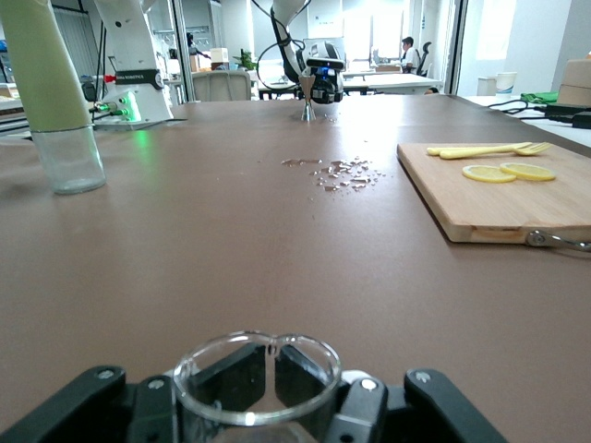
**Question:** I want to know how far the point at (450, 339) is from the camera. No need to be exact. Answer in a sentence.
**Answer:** The point at (450, 339) is at a depth of 20 cm.

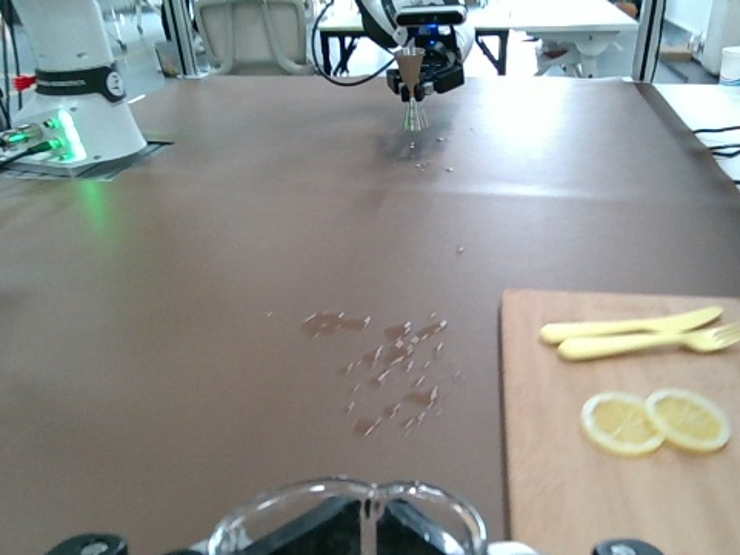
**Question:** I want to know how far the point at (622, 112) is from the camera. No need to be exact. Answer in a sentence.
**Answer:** The point at (622, 112) is at a depth of 116 cm.

